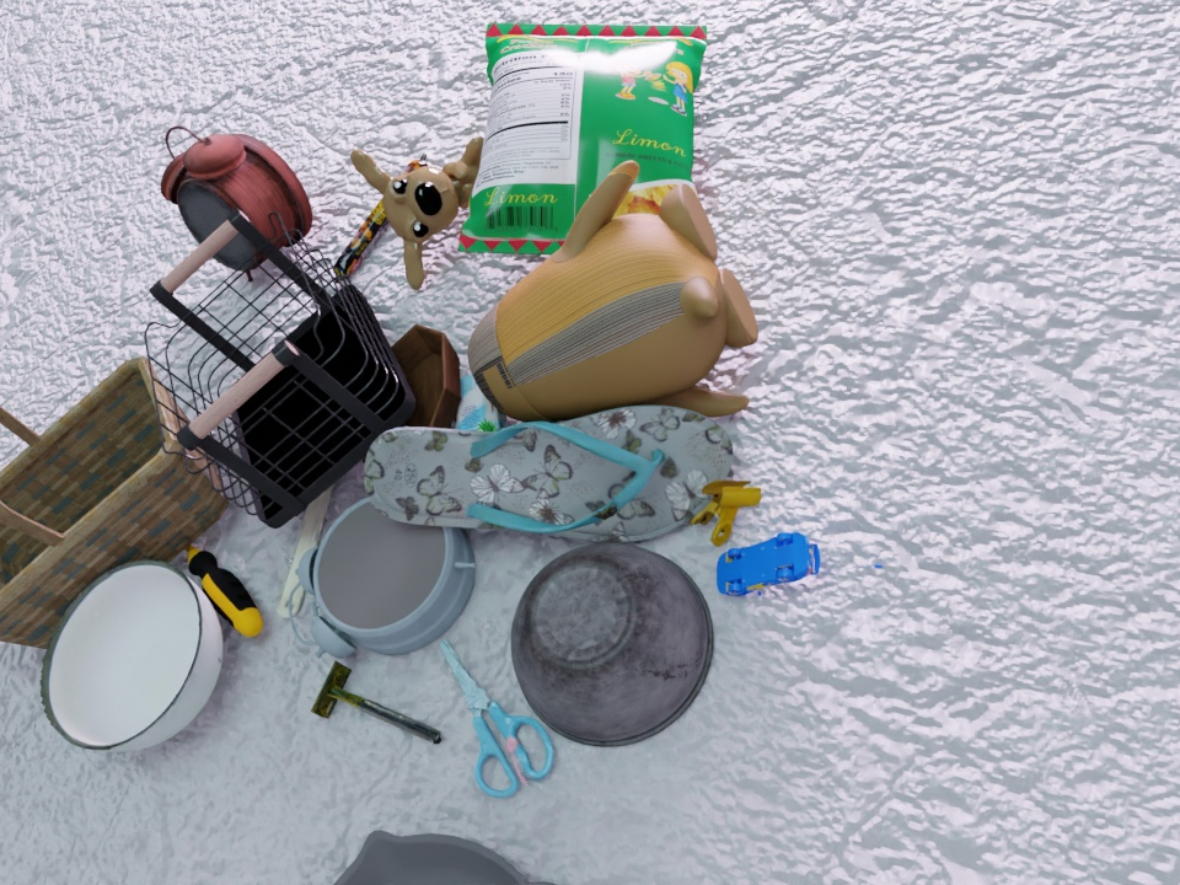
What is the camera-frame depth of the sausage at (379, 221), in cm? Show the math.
Edges: (419, 158), (338, 275)
Physical size across the line of sight ≈ 13.6 cm
Size in the image = √((419 - 338)² + (275 - 158)²) = 142 px
Focal length ≈ 1130 px
Depth = focal length × physical size / size in the image = 1130 × 13.6 / 142 = 108.2 cm
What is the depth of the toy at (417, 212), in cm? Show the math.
Edges: (481, 137), (413, 289)
Physical size across the line of sight ≈ 14.7 cm
Size in the image = √((481 - 413)² + (289 - 137)²) = 167 px
Depth = focal length × physical size / size in the image = 1130 × 14.7 / 167 = 99.5 cm
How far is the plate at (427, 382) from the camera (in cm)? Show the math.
Edges: (420, 324), (440, 427)
Physical size across the line of sight ≈ 8.5 cm
Size in the image = √((440 - 420)² + (427 - 324)²) = 105 px
Depth = focal length × physical size / size in the image = 1130 × 8.5 / 105 = 91.5 cm
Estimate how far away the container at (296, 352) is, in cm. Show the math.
Edges: (179, 265), (353, 467)
Physical size across the line of sight ≈ 21.9 cm
Size in the image = √((353 - 179)² + (467 - 265)²) = 267 px
Depth = focal length × physical size / size in the image = 1130 × 21.9 / 267 = 92.7 cm
